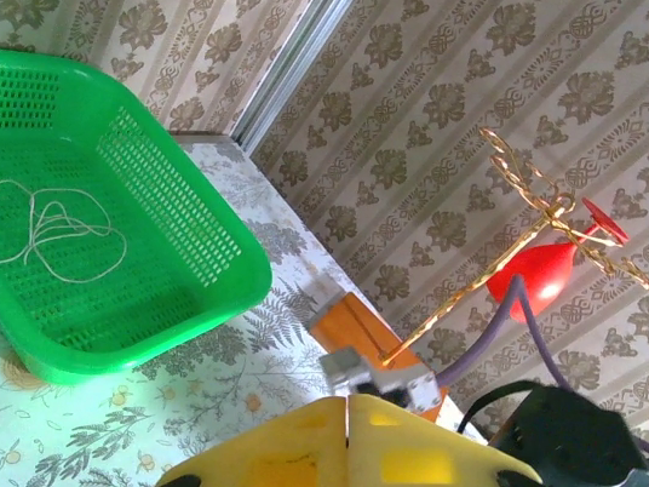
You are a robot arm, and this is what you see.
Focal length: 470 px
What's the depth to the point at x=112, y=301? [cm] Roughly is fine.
49 centimetres, roughly.
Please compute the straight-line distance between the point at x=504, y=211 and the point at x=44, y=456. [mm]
I'd say 625 millimetres.
